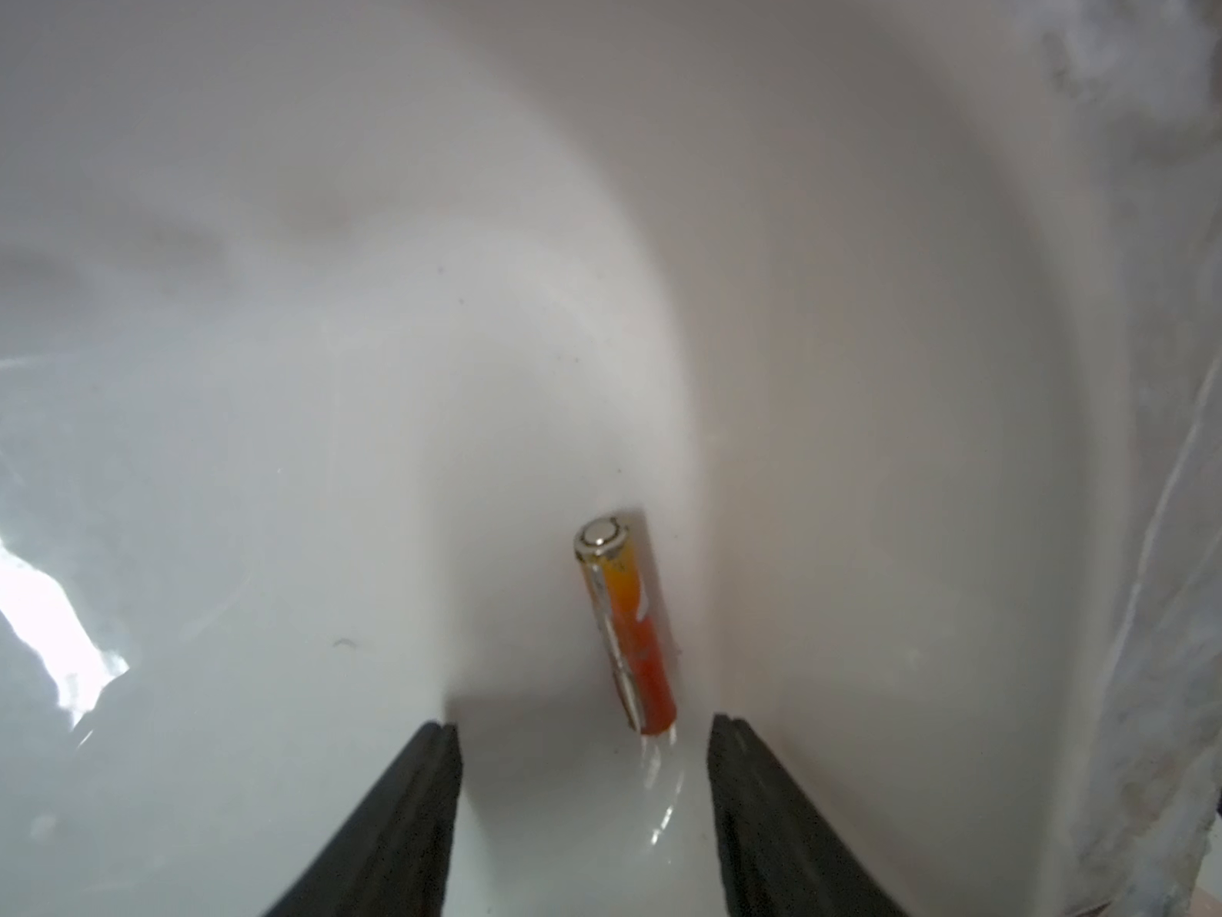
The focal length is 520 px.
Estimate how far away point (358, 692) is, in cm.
9.2
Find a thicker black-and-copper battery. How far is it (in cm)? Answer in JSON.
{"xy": [605, 543], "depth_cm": 9.6}
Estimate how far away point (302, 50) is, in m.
0.067
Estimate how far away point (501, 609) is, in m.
0.097
